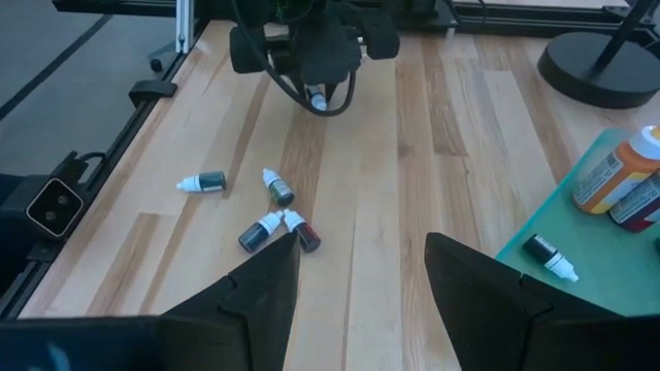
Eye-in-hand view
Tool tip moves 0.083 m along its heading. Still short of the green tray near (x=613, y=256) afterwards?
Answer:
Yes.
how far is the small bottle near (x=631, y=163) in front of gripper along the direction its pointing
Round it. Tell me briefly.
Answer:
0.18 m from the fingertips.
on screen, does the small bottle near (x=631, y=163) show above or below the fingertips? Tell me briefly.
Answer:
In the photo, the small bottle near (x=631, y=163) is above the fingertips.
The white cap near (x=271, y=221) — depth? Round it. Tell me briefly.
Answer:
0.32 m from the camera.
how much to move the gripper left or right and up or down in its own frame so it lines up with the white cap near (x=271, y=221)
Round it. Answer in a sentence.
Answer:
Go 0.07 m left and 0.09 m down.
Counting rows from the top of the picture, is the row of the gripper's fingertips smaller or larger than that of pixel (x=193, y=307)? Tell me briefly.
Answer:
The row number is smaller for the gripper's fingertips.
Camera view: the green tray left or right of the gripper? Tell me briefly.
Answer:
Hmm, right.
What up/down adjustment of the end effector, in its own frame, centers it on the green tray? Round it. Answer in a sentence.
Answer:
Move 0.11 m down.
